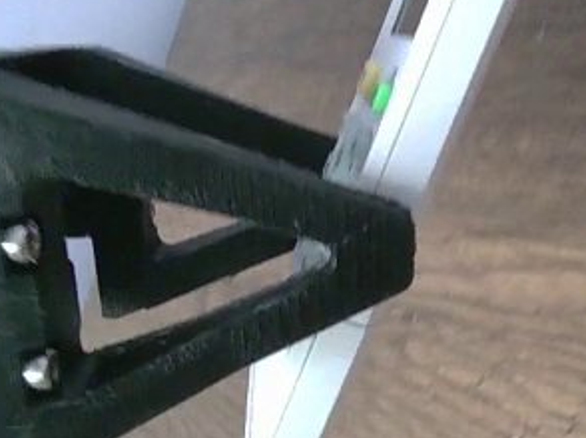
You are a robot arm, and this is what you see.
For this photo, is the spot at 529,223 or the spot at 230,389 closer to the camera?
The spot at 529,223, it seems.
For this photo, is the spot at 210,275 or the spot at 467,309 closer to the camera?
The spot at 210,275, it seems.
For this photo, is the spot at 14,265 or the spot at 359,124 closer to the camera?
The spot at 14,265, it seems.
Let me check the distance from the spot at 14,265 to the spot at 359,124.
Just about 0.068 m.
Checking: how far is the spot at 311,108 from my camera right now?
That's 0.447 m.
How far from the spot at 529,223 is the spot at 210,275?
Just about 0.134 m.
